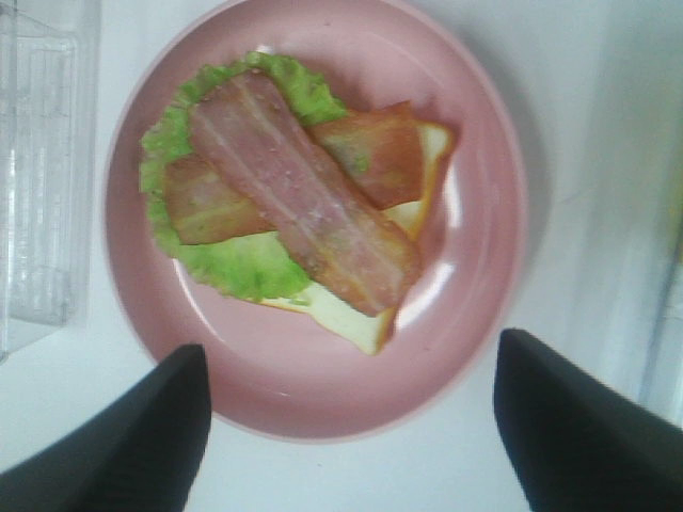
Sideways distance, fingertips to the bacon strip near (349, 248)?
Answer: 0.006 metres right
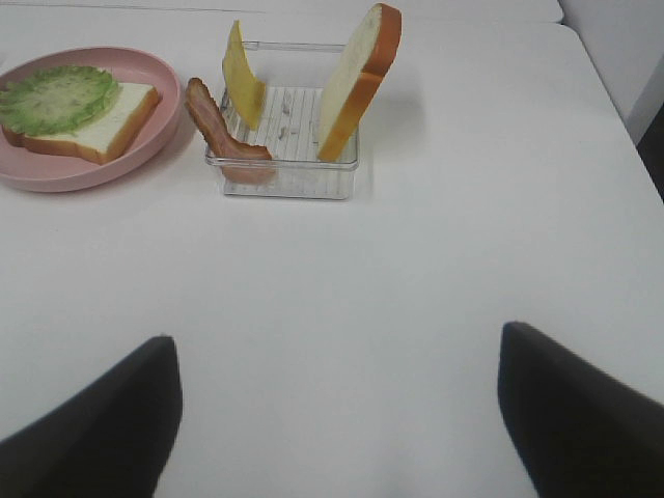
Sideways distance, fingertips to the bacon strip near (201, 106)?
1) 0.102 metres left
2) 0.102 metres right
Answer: 1
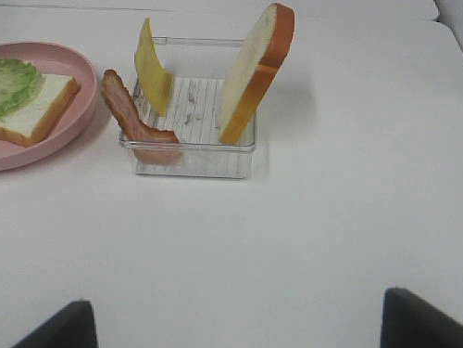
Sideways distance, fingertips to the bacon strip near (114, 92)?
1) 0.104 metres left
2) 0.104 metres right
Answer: 1
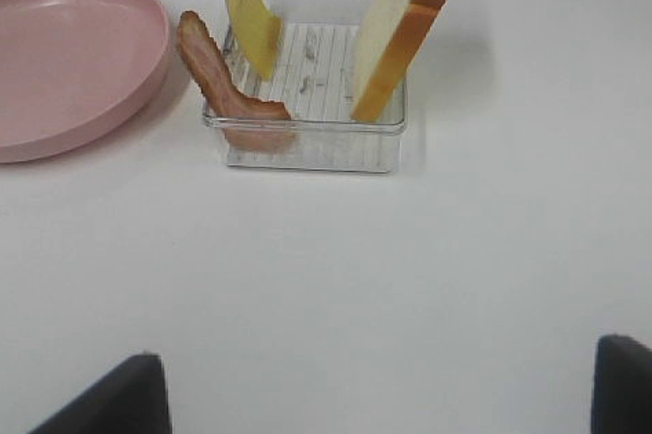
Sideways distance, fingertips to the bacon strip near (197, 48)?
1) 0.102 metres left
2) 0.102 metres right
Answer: 1
